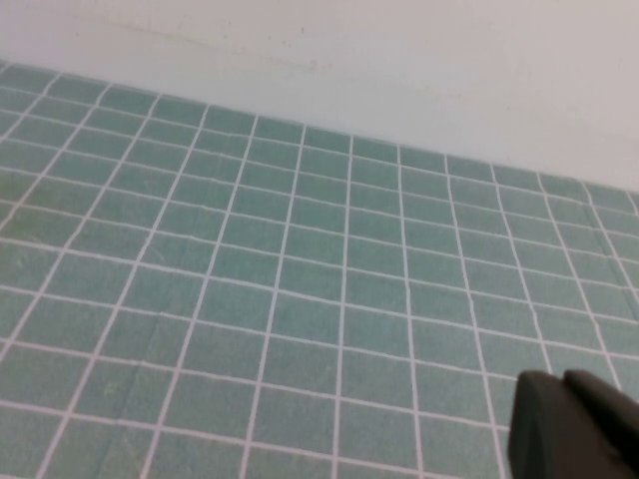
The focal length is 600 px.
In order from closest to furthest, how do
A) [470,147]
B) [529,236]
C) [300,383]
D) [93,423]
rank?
1. [93,423]
2. [300,383]
3. [529,236]
4. [470,147]

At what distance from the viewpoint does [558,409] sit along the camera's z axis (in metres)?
0.095

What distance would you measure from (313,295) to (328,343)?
4.6 centimetres

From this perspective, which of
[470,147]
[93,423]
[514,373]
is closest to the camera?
[93,423]

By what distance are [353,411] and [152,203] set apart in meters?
0.240

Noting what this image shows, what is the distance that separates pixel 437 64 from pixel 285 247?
26.4 cm

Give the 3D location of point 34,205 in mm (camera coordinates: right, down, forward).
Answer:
(-212, -33, 464)

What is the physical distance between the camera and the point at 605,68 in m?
0.599

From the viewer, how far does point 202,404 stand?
0.361 m

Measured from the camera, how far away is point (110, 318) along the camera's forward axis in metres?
0.395

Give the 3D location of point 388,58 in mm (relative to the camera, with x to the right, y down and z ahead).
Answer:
(76, -189, 603)

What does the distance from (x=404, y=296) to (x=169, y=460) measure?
21.9cm

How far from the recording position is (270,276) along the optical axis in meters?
0.455

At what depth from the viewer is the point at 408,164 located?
0.626 m

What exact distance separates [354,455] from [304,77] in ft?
1.308

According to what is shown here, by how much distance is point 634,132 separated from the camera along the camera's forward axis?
2.104 ft

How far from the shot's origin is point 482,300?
48.4 centimetres

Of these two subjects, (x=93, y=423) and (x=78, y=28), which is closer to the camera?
(x=93, y=423)

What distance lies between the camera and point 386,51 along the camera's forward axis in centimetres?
59.9

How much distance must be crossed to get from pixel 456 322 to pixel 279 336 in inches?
5.53

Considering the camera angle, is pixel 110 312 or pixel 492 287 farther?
pixel 492 287

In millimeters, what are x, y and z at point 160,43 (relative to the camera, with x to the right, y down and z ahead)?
(-151, -204, 604)

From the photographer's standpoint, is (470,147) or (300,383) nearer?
(300,383)
